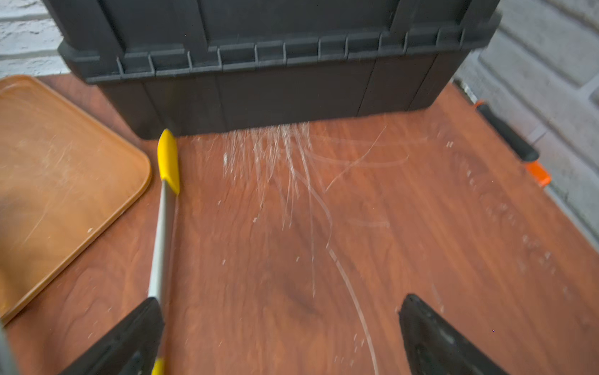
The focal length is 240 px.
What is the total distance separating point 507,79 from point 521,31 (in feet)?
0.187

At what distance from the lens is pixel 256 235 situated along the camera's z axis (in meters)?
0.233

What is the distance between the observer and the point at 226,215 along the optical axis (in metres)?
0.241

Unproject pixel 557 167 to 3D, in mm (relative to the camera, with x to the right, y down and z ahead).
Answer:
(329, -25, 332)

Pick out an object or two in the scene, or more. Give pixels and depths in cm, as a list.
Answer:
- black toolbox [266, 36]: 20.1 cm
- brown tray [24, 167]: 24.7 cm

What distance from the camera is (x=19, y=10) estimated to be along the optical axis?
0.293 metres

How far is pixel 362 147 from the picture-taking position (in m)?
0.298

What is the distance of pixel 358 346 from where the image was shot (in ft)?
0.649

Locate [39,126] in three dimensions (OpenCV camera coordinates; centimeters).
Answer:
(-33.1, -7.2, 27.9)

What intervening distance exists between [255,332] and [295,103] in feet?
0.696

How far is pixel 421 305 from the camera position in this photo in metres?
0.089

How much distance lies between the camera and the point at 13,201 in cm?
22.6

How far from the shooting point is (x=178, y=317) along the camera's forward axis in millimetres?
194

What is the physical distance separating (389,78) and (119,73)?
265 mm

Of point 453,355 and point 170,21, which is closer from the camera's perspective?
point 453,355

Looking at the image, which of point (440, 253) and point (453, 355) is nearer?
point (453, 355)

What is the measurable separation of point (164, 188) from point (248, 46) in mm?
147

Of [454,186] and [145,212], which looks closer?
[145,212]
